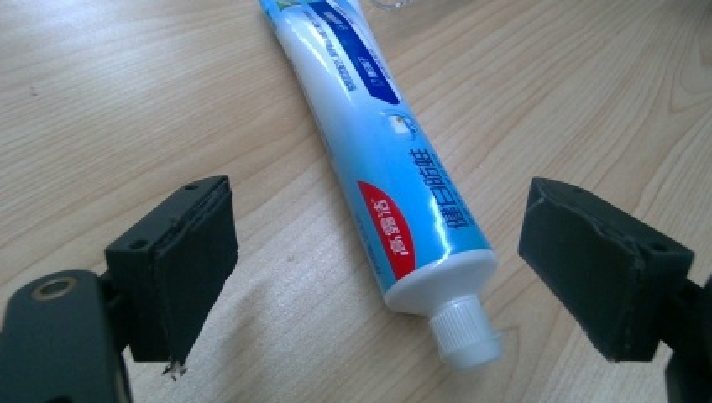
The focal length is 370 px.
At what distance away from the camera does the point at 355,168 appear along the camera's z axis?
128mm

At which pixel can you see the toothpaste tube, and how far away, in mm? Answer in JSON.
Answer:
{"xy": [383, 158], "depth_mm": 123}

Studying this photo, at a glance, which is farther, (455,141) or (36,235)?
(455,141)

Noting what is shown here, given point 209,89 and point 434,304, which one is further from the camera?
point 209,89

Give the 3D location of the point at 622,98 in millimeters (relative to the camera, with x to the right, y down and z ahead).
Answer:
(157, -61, 214)

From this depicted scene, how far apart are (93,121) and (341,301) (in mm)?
131

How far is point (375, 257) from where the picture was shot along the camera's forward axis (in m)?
0.117

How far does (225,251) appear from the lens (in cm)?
9.4

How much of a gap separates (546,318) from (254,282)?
4.29 inches

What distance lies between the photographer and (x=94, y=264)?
0.125 metres

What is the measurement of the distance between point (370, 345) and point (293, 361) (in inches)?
1.03

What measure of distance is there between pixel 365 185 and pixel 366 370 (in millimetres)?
61

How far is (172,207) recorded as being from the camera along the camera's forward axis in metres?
0.080

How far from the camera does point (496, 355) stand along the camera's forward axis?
10.0cm

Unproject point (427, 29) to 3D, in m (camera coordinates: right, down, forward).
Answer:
(0.044, -0.107, 0.224)

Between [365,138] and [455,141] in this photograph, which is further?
[455,141]

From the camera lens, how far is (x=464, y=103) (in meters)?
0.193

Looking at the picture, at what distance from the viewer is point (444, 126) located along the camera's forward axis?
18.2 centimetres
